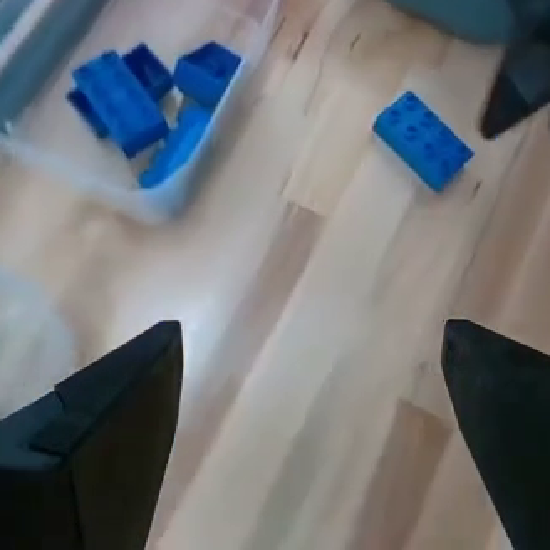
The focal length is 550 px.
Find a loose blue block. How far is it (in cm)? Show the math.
Position in the image: (423, 140)
Opposite edges: (387, 107), (457, 177)
Span in the image = √((457 − 387)² + (177 − 107)²) = 99 px
Real span ≈ 6.8 cm
Distance from the camera = focal length × real span ÷ span in the image = 550 × 6.8 ÷ 99 = 37.8 cm
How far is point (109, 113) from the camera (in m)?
0.333
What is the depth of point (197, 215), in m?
0.369
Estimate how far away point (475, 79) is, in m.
0.406
